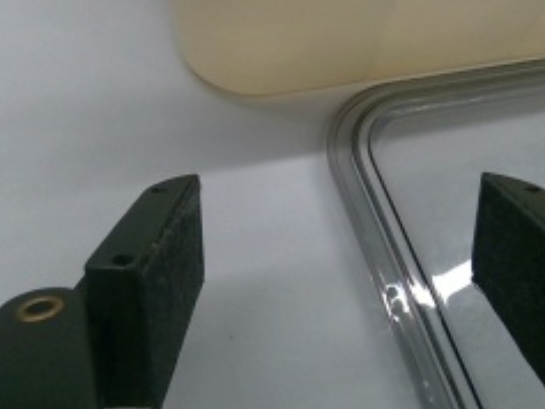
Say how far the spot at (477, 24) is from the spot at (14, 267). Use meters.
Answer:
0.149 meters or so.
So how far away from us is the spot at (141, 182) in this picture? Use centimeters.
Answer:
Roughly 14.3 centimeters from the viewpoint.
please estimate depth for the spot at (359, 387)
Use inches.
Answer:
Maybe 4.7 inches.
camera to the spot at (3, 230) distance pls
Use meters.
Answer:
0.133 meters, roughly.
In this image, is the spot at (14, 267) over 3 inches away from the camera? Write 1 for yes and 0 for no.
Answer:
1
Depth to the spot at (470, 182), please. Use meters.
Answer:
The spot at (470, 182) sits about 0.151 meters away.
